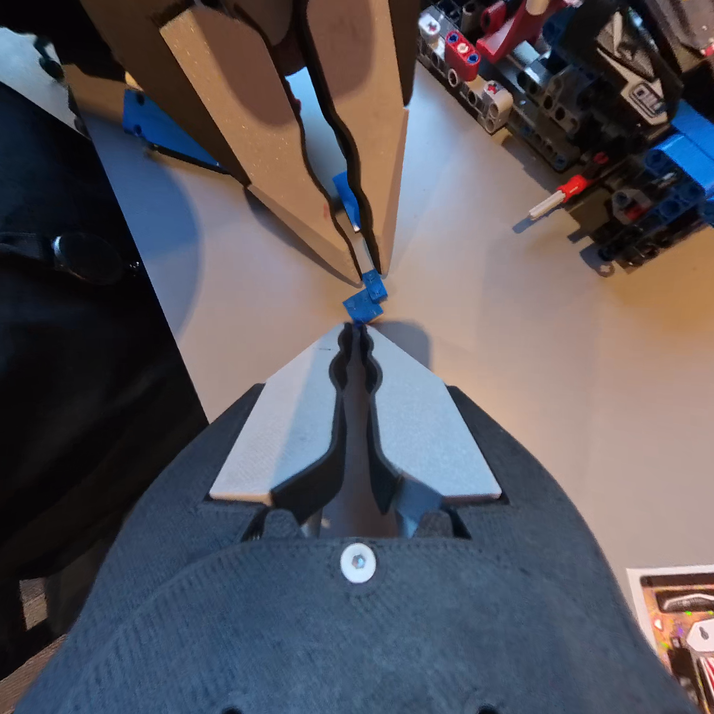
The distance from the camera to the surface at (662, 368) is 130 mm.
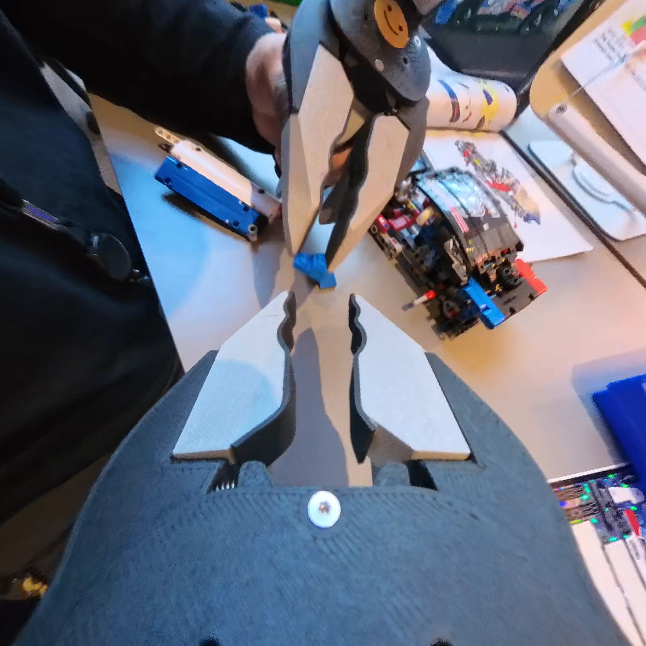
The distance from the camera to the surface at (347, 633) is 37 mm.
